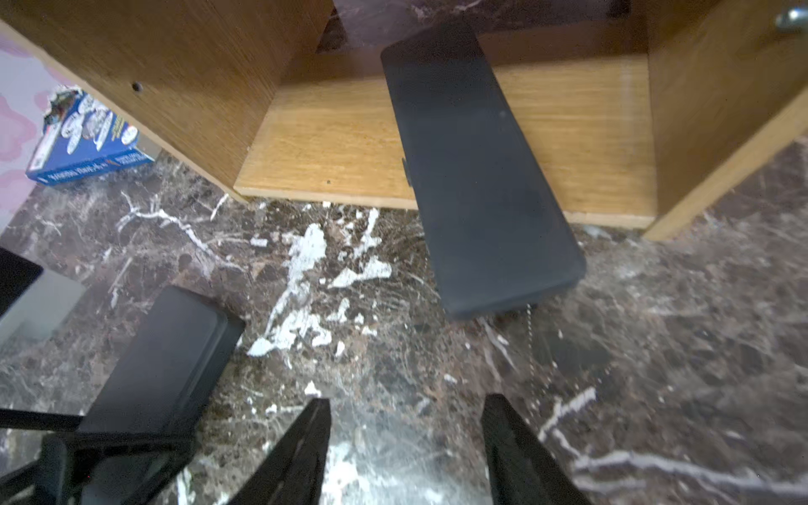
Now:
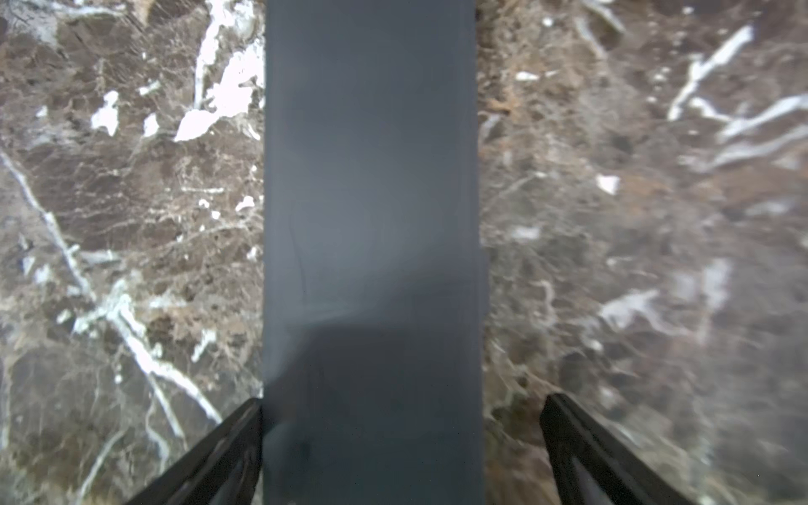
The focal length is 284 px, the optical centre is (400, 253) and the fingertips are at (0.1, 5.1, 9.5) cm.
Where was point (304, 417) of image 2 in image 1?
out of view
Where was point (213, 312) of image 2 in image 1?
[231, 481]
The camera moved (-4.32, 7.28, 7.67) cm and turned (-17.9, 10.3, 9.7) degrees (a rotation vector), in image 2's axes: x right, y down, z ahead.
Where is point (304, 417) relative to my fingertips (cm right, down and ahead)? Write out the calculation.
Match in image 1: out of view, so can't triangulate
Depth by eye ~ 10.0 cm
Right of the camera ~ -3.4 cm
Down from the camera ~ 5.4 cm
Offset = (right, down, depth) - fingertips = (-3.4, 5.4, 10.0) - (0.1, 5.1, 9.5) = (-3.5, 0.3, 0.5) cm
If I closed now, would that point be between the fingertips? maybe
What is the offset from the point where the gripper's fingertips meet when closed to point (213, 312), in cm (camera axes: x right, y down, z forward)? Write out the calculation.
Match in image 1: (231, 481)
Lens distortion: small, but non-square pixels can throw off triangulation
Depth by eye ~ 12.0 cm
Right of the camera ~ -7.9 cm
Down from the camera ~ 2.3 cm
Offset = (right, down, depth) - fingertips = (-7.9, 2.3, 12.0) - (0.1, 5.1, 9.5) = (-8.0, -2.8, 2.5) cm
If I closed now, would that point be between the fingertips? no
